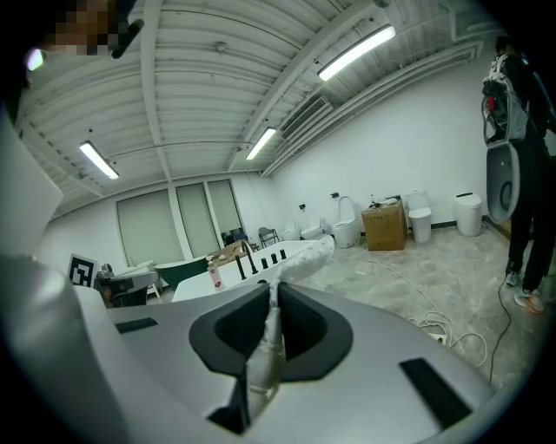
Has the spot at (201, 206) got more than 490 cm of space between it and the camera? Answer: No.
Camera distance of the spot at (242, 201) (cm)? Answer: Roughly 414 cm.
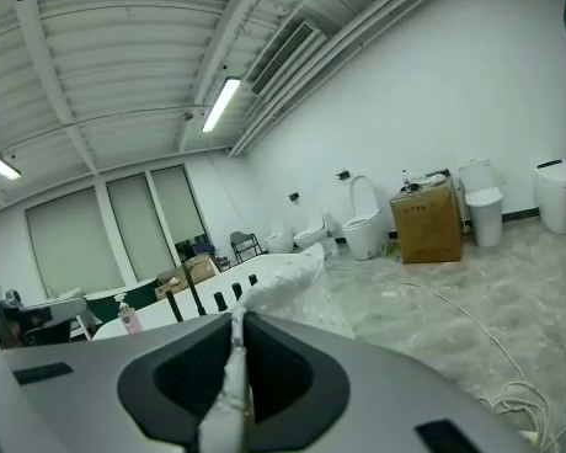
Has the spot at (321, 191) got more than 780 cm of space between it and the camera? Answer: No.
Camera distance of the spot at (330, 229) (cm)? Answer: Roughly 304 cm.
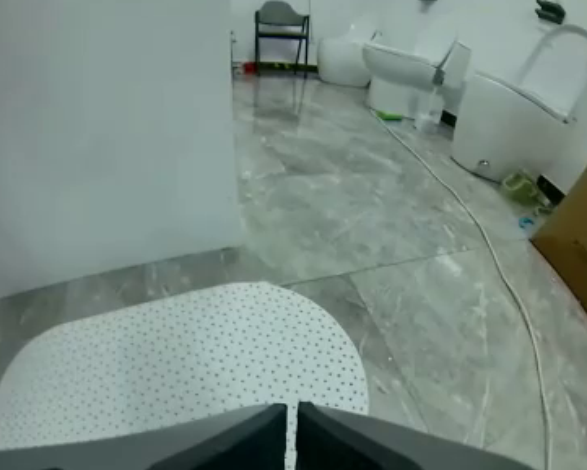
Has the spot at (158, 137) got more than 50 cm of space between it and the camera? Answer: No.
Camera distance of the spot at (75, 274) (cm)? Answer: Roughly 42 cm.
